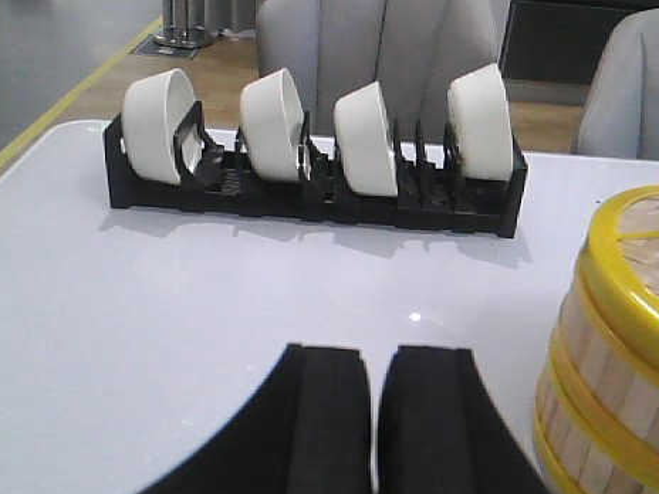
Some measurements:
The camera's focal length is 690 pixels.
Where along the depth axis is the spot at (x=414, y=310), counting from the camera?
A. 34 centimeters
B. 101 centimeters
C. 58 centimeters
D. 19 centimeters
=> C.
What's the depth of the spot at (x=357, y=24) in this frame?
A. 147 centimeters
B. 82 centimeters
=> A.
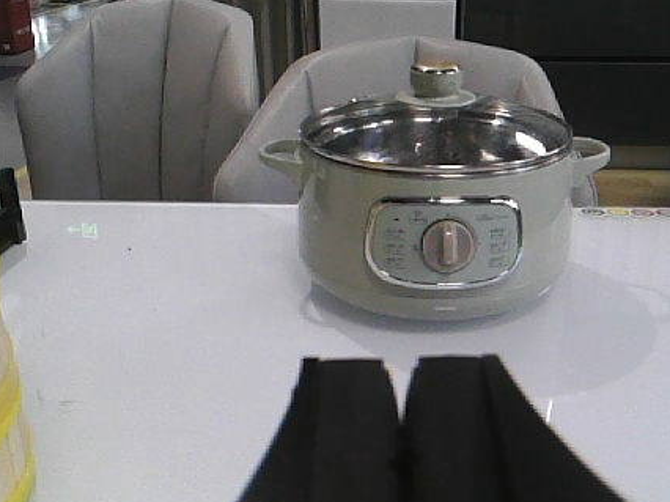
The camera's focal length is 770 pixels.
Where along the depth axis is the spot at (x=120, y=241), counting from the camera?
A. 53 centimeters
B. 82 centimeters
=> B.
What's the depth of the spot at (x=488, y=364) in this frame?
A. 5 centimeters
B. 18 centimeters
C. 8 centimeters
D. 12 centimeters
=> D.
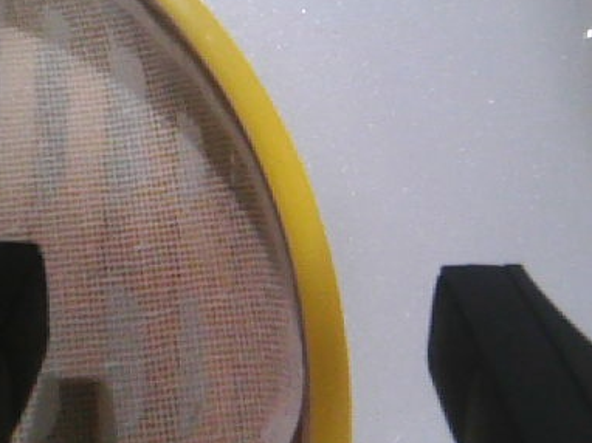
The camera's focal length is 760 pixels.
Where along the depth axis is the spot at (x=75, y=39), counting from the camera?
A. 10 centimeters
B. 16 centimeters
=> B.
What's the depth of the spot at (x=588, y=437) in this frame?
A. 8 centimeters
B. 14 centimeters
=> A.
